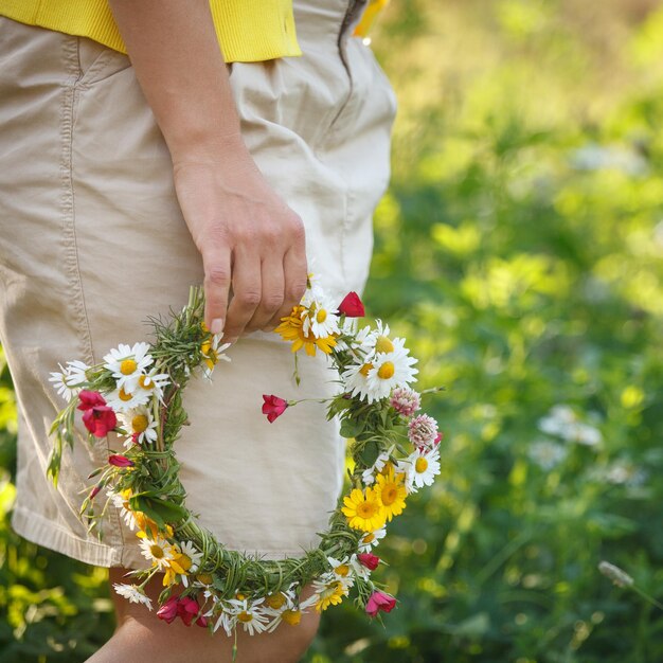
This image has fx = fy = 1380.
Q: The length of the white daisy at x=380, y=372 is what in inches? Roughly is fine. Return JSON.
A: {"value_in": 2}
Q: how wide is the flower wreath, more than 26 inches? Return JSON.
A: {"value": false}
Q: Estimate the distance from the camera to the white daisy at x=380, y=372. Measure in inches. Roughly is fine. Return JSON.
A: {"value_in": 38}
